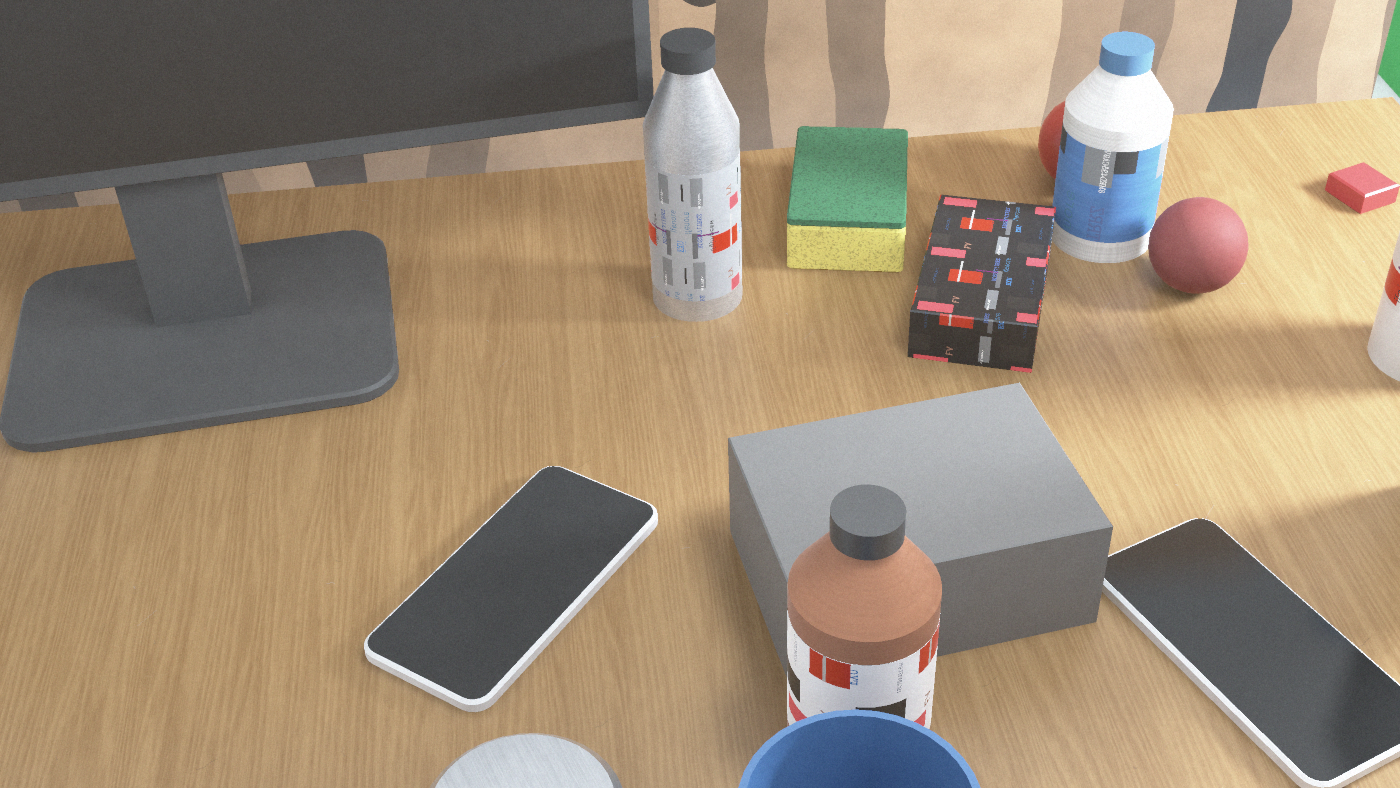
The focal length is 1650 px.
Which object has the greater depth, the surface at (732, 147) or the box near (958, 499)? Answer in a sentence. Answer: For the surface at (732, 147) versus the box near (958, 499), the deeper object is the surface at (732, 147).
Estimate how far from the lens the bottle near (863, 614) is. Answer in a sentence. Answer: By my estimate, the bottle near (863, 614) is 652mm from the camera.
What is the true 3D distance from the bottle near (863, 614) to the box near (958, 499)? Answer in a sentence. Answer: From the bottle near (863, 614) to the box near (958, 499) it is 127mm.
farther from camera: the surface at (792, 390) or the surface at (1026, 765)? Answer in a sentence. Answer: Between the surface at (792, 390) and the surface at (1026, 765), the one lying at greater depth is the surface at (792, 390).
